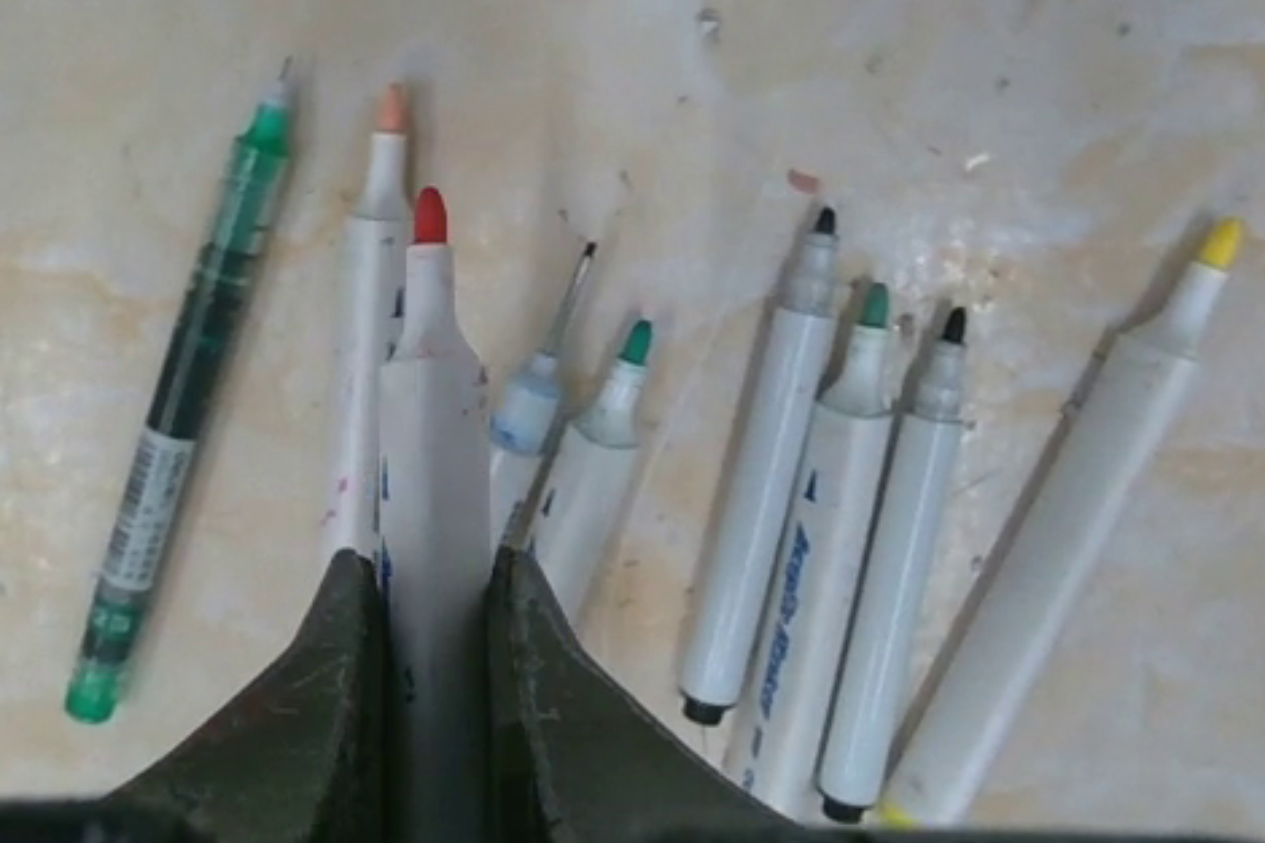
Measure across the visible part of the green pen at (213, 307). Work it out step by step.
Real span ≈ 12.3 cm
Edges: (80, 721), (290, 70)
Span in the image = √((290 - 80)² + (721 - 70)²) = 684 px
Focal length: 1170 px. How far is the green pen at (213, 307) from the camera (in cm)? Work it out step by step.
Depth = focal length × real span / span in the image = 1170 × 12.3 / 684 = 21.0 cm
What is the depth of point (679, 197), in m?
0.186
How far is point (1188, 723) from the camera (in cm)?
19.2
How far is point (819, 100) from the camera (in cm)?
18.0
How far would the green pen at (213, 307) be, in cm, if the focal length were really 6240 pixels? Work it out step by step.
Depth = focal length × real span / span in the image = 6240 × 12.3 / 684 = 112.2 cm
